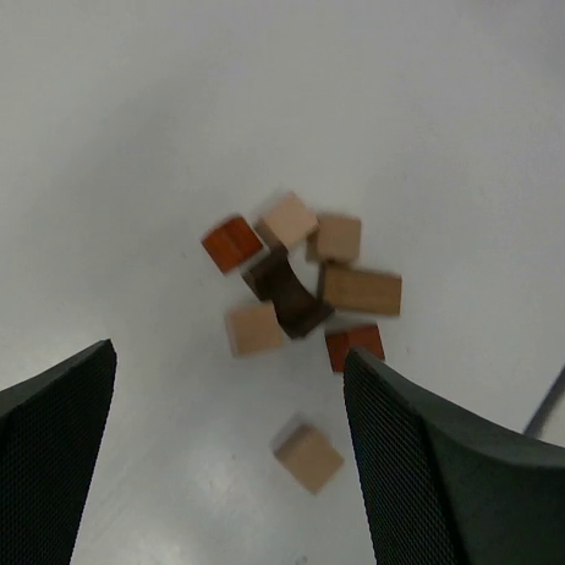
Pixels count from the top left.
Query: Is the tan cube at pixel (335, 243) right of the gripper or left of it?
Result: right
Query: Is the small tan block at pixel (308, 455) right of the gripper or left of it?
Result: right
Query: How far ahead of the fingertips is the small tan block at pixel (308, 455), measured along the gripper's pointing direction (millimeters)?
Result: 33 millimeters
